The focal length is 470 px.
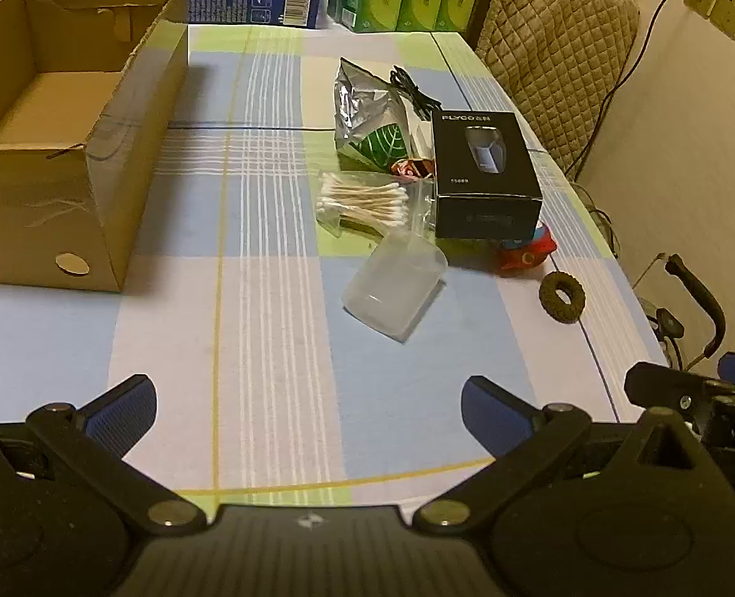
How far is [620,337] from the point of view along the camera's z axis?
0.38 meters

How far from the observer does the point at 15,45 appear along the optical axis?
35.5cm

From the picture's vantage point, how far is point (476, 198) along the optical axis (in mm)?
322

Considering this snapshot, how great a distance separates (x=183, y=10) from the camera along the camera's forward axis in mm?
390

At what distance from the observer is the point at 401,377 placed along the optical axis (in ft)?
1.03

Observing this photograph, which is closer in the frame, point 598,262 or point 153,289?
point 153,289

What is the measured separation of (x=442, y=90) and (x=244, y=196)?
1.122 ft

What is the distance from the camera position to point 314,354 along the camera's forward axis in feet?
1.01

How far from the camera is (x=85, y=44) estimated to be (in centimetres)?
41.4

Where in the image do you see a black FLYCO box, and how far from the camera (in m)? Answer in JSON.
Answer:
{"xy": [485, 171], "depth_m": 0.337}

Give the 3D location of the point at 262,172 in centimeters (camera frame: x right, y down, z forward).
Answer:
(-9.5, -11.5, 40.7)

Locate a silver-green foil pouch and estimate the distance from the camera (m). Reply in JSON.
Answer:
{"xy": [372, 114], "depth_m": 0.434}

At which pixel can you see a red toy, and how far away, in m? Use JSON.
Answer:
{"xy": [525, 252], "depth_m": 0.370}

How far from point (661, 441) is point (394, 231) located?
0.30 m

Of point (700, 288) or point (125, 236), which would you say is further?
point (700, 288)

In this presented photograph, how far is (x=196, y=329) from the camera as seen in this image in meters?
0.30

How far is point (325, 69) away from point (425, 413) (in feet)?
1.47

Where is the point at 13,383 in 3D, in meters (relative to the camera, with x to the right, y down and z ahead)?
(-0.228, 0.061, 0.236)

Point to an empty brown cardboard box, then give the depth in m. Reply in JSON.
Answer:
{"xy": [10, 165], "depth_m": 0.189}

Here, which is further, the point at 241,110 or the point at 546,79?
the point at 546,79

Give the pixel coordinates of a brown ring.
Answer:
[562,296]

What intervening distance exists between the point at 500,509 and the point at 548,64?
1.01 meters
